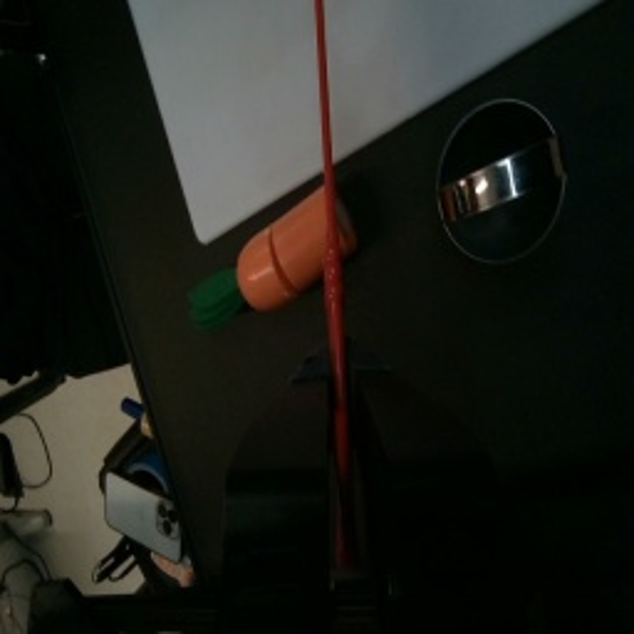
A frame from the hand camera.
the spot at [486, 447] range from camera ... 22.9 cm
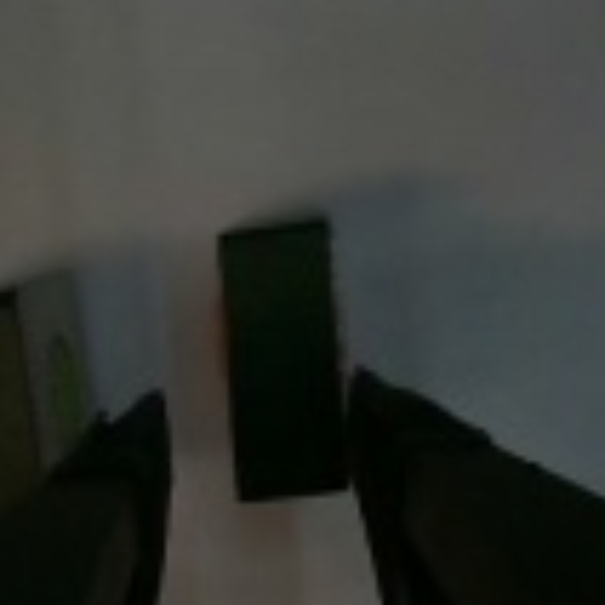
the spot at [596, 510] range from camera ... 9.8 cm
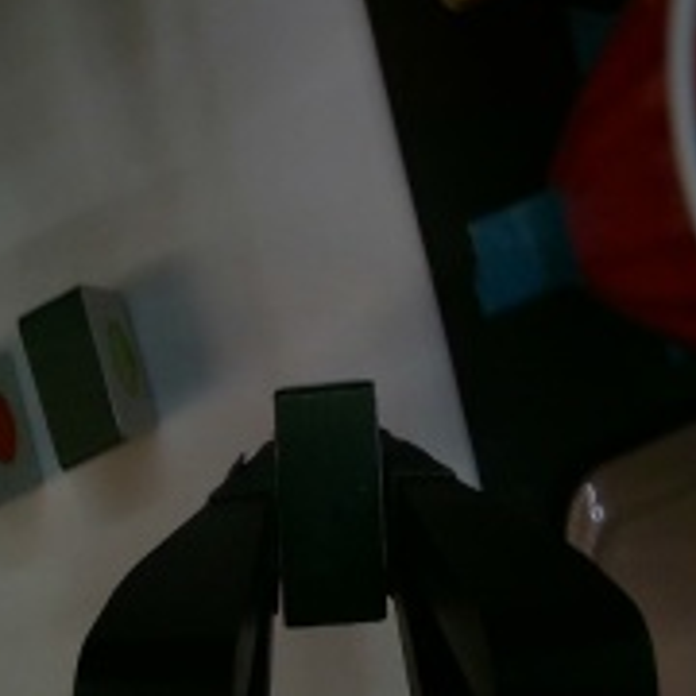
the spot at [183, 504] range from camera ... 20.1 cm
